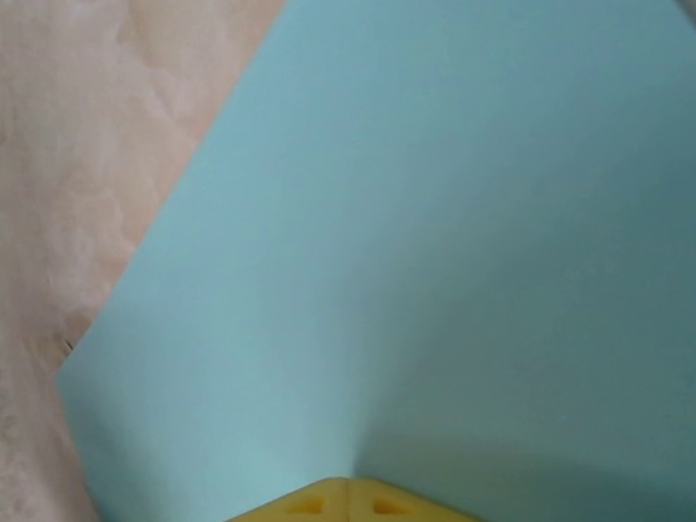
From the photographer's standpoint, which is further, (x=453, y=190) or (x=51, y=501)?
(x=51, y=501)

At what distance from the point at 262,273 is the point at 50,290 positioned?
0.113 metres

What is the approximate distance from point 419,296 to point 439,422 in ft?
0.059

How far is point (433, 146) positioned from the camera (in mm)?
71

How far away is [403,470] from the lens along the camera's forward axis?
0.083 metres

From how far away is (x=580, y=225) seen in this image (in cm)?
6.0

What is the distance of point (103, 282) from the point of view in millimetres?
148

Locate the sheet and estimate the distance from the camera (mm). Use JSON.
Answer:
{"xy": [463, 234], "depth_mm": 70}

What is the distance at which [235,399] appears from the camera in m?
0.112

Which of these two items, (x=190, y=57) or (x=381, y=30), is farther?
(x=190, y=57)

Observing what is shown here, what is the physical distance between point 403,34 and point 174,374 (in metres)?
0.091

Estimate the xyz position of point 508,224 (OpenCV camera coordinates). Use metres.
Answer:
(0.019, -0.004, 0.065)

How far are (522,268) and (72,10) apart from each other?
0.410 feet

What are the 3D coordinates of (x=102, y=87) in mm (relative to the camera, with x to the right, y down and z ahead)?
(-56, -40, 130)

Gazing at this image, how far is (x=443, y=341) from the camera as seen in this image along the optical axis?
7.4 cm

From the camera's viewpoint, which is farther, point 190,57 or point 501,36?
point 190,57

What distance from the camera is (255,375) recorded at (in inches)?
4.14

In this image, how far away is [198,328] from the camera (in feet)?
0.383
